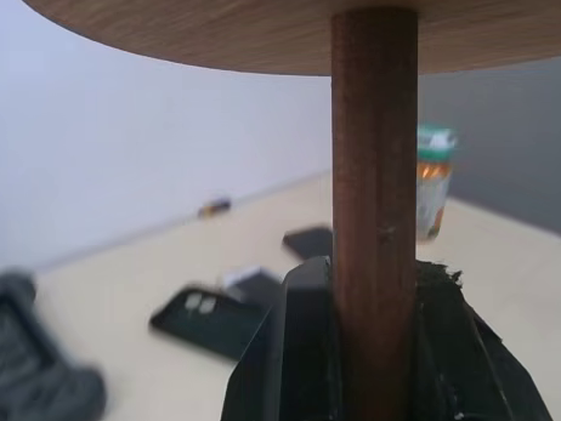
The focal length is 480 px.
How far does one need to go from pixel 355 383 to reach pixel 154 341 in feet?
1.337

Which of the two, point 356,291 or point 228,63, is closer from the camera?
point 356,291

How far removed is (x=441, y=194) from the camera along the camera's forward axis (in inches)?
23.70

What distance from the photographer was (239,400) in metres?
0.060

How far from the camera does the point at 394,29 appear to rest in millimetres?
69

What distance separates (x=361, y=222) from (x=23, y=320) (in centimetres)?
43.8

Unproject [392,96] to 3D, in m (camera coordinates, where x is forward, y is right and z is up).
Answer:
(0.068, 0.016, 0.016)

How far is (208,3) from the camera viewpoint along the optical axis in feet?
0.233

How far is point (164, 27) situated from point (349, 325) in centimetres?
5.9

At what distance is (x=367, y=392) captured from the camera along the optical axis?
6.7 centimetres

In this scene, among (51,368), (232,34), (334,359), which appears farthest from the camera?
(51,368)

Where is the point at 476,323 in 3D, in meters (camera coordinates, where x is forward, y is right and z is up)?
(0.066, 0.028, -0.016)

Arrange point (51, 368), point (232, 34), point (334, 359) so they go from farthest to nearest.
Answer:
point (51, 368), point (232, 34), point (334, 359)

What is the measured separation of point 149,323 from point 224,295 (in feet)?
0.257

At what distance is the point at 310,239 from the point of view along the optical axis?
0.587 m

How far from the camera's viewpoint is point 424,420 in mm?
61

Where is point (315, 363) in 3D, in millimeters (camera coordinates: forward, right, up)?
(60, 4, -20)

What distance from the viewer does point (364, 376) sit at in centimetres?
6.7

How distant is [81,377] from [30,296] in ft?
0.408

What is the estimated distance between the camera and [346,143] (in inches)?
2.71

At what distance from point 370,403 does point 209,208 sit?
61.3 centimetres

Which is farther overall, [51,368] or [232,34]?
[51,368]

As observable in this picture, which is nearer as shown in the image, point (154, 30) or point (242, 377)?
point (242, 377)
